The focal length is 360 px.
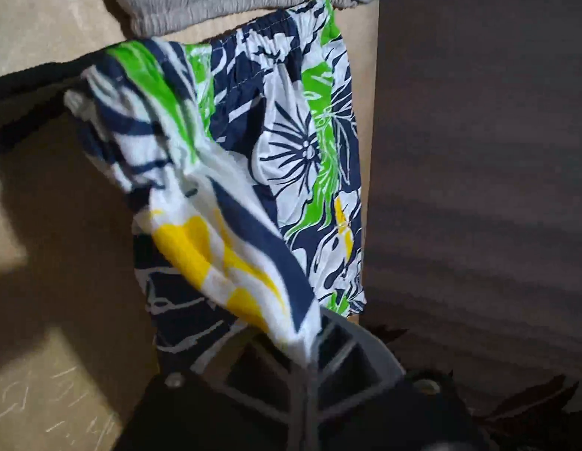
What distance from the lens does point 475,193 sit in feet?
3.128

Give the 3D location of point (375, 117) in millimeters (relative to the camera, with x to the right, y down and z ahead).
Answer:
(234, -302, 983)

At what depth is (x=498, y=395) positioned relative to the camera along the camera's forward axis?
1249 mm

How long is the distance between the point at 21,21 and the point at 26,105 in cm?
3.0

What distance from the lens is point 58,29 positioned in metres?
0.122

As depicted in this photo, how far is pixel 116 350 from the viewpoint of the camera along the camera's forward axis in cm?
18.7

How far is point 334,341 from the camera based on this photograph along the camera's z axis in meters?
0.101

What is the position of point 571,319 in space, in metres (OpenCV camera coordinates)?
(0.860, 0.299, 0.995)

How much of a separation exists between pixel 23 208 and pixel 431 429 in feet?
0.491

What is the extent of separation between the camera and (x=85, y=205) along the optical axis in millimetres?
153

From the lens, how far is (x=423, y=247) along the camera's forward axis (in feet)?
3.661

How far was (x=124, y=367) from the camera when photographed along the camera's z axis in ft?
0.636

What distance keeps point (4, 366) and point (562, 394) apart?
1.410 metres

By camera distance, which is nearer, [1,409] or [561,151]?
[1,409]

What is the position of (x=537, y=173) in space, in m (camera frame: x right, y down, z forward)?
(0.630, -0.130, 0.850)

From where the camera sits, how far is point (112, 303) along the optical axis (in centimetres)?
17.9

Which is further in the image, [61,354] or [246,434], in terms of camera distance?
[61,354]

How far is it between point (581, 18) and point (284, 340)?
0.978 m

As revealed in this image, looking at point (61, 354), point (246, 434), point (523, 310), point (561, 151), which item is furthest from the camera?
point (523, 310)

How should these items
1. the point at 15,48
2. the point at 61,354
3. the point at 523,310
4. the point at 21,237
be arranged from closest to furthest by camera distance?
the point at 15,48 → the point at 21,237 → the point at 61,354 → the point at 523,310

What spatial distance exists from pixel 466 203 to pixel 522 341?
1.783 feet

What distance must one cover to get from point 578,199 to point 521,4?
0.507 metres

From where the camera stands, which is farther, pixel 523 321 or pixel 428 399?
pixel 523 321
